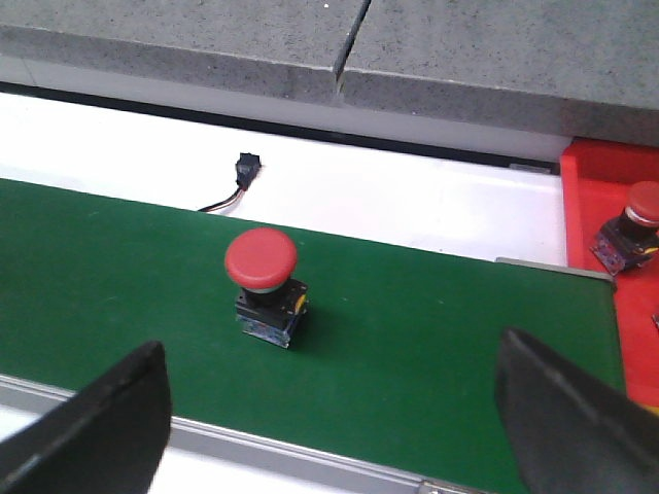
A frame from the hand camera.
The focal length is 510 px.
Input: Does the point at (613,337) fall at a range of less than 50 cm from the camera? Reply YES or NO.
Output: YES
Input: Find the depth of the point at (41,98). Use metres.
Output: 0.592 m
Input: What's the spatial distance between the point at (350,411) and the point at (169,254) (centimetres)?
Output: 16.7 cm
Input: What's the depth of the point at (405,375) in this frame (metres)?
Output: 0.301 m
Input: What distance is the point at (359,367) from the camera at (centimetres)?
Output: 30.5 cm
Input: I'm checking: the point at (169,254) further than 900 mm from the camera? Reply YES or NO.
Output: NO
